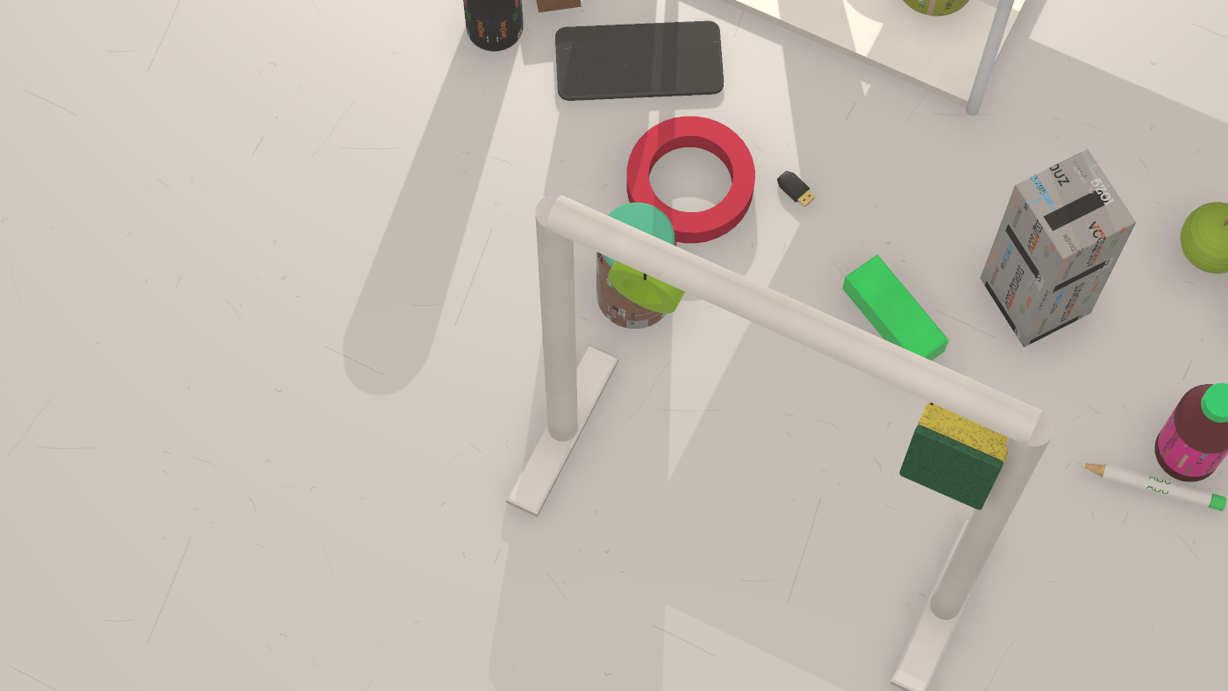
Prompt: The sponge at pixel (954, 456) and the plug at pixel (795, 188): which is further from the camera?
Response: The plug is more distant.

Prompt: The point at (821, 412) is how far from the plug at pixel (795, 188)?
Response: Just about 0.21 m.

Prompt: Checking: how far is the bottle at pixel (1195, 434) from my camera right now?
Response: Its depth is about 2.05 m.

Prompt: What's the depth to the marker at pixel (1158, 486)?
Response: The depth is 2.13 m.

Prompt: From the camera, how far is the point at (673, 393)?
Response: Somewhere near 2.17 m.

